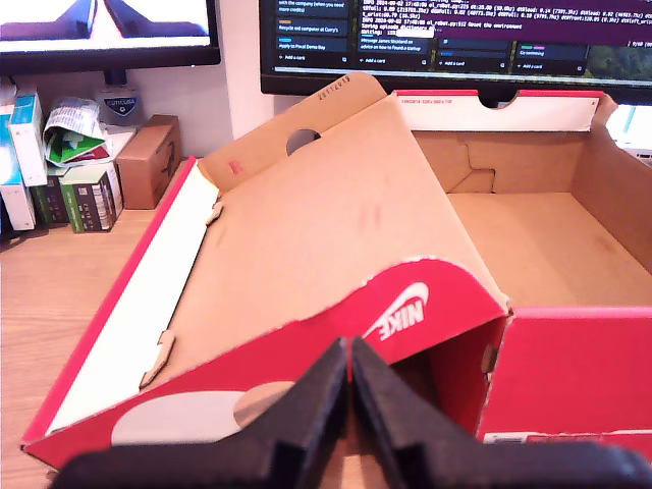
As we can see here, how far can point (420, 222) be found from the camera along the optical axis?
0.247 metres

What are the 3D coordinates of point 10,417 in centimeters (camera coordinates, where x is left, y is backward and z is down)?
(18.2, -25.7, 9.1)

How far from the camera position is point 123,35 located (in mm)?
453

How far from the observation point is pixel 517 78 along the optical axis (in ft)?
1.564

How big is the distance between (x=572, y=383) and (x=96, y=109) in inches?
20.07

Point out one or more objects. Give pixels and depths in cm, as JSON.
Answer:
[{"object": "shoebox", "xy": [572, 366], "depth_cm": 19.2}]

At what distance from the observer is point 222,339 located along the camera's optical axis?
0.885 ft

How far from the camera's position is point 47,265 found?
0.382 meters

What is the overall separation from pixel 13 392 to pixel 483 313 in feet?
0.890

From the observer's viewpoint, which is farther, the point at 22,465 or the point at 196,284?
the point at 196,284

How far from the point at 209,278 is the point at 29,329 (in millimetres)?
124

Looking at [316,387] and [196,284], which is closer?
[316,387]

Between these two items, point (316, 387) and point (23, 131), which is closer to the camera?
point (316, 387)

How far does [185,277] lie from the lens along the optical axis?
35.9 cm

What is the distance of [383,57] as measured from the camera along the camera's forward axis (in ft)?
1.522

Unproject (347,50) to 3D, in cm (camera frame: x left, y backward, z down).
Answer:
(-1.0, -46.1, -20.3)

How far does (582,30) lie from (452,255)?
38.5 cm

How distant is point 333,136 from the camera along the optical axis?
0.455 metres
